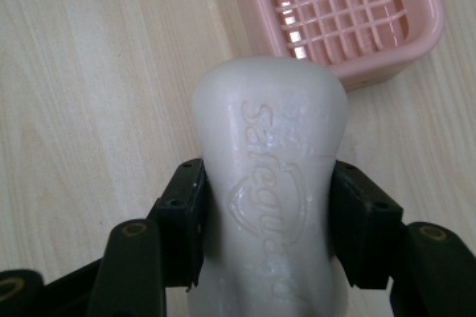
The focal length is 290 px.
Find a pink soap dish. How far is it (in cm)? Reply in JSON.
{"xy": [364, 36], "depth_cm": 14.5}
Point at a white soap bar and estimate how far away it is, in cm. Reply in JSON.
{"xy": [270, 105], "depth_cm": 7.3}
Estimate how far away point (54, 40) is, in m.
0.159
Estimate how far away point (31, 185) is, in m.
0.156
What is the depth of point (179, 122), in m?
0.159
